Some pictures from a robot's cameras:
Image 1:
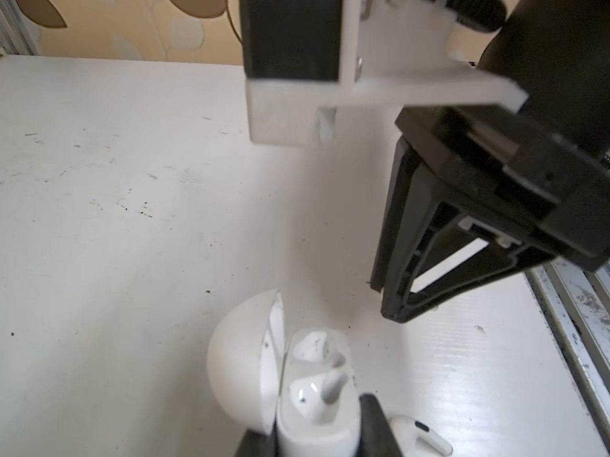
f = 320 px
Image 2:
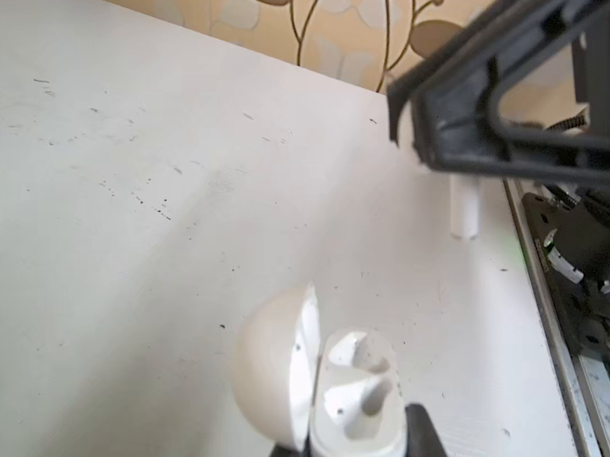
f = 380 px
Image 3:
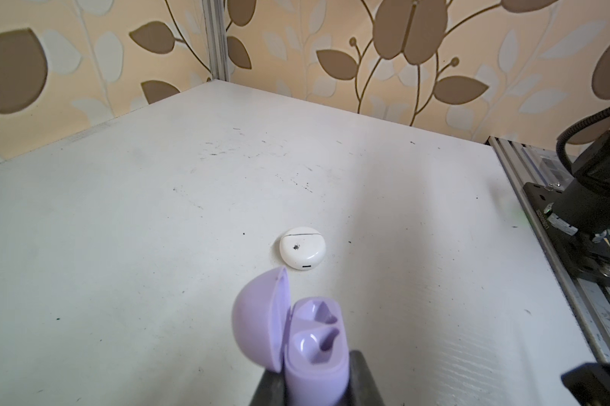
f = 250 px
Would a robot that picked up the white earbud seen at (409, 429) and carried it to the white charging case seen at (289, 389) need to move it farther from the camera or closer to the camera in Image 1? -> closer
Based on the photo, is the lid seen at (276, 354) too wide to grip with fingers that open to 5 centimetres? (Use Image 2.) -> no
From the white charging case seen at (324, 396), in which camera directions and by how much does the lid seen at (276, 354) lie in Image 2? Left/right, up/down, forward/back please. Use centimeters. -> 1.0 centimetres left / 0.9 centimetres up / 0.0 centimetres back
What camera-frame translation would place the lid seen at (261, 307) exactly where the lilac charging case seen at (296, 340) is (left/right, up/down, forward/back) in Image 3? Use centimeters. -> 1.2 centimetres right / 0.8 centimetres down / 0.4 centimetres back
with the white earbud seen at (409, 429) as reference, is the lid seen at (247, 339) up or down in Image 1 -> up
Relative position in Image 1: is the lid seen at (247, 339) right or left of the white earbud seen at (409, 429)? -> left
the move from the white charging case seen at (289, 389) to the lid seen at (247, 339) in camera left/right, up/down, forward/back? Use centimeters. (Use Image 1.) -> 1.1 centimetres left / 1.1 centimetres up / 0.3 centimetres forward
